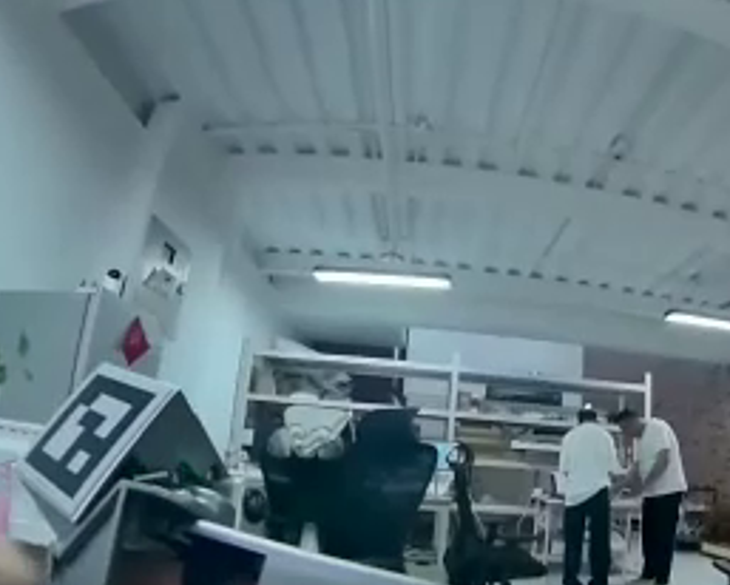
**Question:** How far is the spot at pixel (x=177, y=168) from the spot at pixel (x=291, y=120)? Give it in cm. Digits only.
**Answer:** 73.0

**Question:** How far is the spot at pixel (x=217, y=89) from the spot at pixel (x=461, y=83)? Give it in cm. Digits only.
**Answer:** 138.6

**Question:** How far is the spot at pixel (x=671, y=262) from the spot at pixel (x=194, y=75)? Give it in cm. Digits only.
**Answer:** 385.6

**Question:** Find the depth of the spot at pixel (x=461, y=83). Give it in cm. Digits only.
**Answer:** 225.1

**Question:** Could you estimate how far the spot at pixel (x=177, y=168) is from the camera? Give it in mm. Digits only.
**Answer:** 2641

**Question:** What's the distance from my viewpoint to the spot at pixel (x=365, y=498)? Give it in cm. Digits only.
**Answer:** 161.1

